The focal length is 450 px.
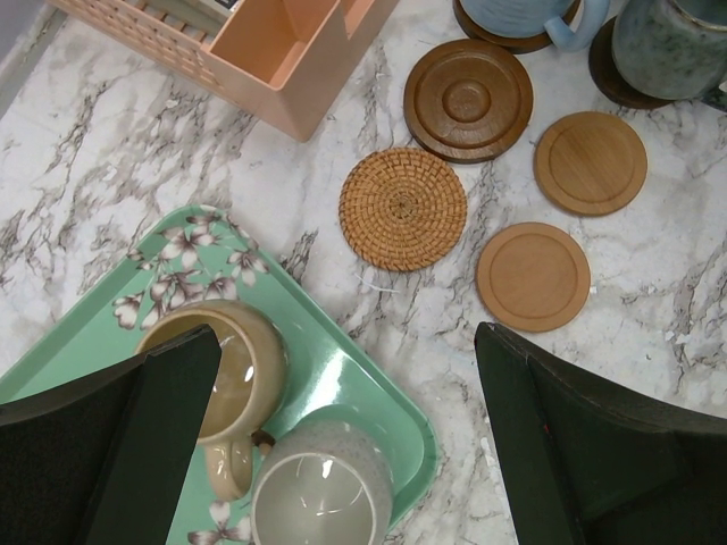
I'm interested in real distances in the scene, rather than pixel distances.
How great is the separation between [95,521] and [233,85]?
0.339 m

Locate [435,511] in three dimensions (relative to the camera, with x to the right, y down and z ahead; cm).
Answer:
(5.3, 18.3, 34.7)

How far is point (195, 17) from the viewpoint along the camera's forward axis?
395 millimetres

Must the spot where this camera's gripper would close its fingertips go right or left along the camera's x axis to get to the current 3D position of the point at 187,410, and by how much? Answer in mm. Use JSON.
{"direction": "left", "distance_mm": 43}

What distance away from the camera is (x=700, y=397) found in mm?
342

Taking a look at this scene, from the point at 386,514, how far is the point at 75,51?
0.494 metres

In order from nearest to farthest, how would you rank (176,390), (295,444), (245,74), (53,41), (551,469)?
(551,469) < (176,390) < (295,444) < (245,74) < (53,41)

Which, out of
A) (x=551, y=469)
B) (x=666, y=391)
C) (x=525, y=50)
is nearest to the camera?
(x=551, y=469)

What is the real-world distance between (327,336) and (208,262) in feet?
0.400

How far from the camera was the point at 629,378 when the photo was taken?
34.8 centimetres

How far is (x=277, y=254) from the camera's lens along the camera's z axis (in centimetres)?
38.3

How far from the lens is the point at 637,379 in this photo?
0.347 meters

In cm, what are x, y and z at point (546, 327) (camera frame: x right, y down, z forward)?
(14.2, 3.9, 35.1)

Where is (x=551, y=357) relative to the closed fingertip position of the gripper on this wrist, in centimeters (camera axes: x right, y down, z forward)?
(5.2, 0.1, -4.0)

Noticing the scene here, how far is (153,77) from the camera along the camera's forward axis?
414 mm

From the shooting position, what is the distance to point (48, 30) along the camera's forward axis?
43.4 cm

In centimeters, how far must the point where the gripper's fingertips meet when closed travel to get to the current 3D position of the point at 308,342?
22.5

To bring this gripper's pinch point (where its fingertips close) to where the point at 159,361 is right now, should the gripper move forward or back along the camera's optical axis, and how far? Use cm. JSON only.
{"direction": "back", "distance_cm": 4.2}

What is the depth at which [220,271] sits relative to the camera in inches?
14.99

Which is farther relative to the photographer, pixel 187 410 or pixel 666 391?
pixel 666 391

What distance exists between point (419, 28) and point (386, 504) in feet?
1.277

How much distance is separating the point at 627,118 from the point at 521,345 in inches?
13.69

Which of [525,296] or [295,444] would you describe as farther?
[525,296]

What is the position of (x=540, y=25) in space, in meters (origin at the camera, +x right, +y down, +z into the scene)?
(0.142, -0.209, 0.364)

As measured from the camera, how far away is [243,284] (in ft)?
1.239

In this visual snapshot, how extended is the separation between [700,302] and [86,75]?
578 millimetres
